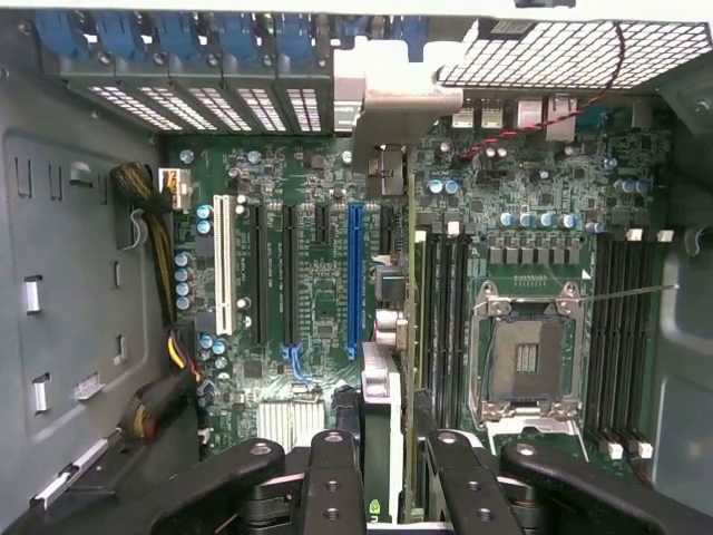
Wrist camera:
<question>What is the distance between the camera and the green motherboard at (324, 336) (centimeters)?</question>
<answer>About 28.7 cm.</answer>
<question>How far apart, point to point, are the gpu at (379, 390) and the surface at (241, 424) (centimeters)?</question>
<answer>About 19.4 cm.</answer>
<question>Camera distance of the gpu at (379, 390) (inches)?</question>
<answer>About 5.1 in.</answer>
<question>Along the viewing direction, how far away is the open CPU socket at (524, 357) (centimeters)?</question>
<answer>About 29.5 cm.</answer>
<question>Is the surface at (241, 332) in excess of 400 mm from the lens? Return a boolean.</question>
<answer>False</answer>
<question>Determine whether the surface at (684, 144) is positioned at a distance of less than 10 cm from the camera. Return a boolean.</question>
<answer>False</answer>
